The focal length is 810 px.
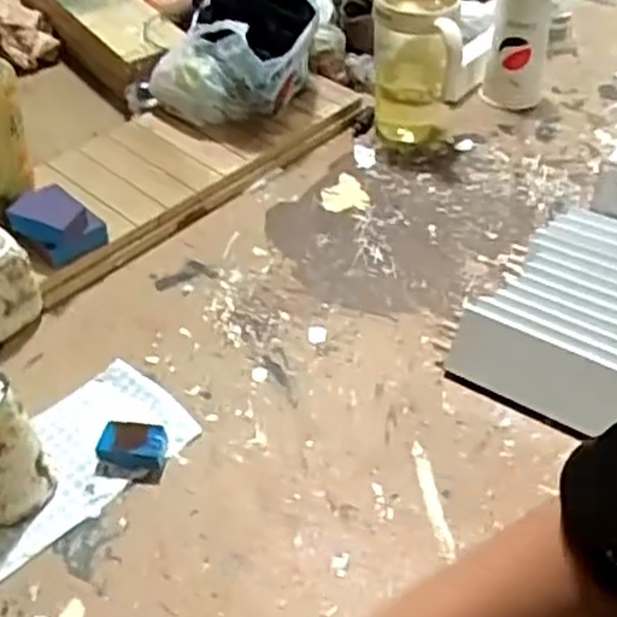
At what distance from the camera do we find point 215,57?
1085mm

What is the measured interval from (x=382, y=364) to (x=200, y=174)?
14.92 inches

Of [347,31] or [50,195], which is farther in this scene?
[347,31]

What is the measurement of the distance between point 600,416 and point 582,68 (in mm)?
848

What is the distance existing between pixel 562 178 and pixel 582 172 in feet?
0.124

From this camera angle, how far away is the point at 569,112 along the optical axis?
1213mm

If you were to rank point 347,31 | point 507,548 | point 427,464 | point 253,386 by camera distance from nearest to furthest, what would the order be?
1. point 507,548
2. point 427,464
3. point 253,386
4. point 347,31

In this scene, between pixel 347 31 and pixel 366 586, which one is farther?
pixel 347 31

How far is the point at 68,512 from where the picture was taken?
0.684 metres

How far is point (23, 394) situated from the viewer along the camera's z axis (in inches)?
31.67

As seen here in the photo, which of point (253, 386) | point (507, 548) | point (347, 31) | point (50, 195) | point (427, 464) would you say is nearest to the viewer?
point (507, 548)

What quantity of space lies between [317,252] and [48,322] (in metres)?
0.312

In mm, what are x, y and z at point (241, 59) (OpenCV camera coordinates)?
(-85, -317, 1043)

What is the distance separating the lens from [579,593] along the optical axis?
41.1 centimetres

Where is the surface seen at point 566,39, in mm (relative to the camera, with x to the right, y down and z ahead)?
(423, -440, 1341)

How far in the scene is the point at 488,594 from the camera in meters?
0.417

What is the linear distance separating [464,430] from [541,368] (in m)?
0.090

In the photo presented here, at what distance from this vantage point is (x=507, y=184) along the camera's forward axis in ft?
3.460

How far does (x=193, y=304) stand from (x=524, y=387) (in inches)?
14.17

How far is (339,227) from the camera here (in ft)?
3.288

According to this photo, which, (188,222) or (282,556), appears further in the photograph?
(188,222)

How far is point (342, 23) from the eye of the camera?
1.272 m

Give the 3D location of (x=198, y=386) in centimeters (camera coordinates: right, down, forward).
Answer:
(-10.8, 7.6, 79.4)
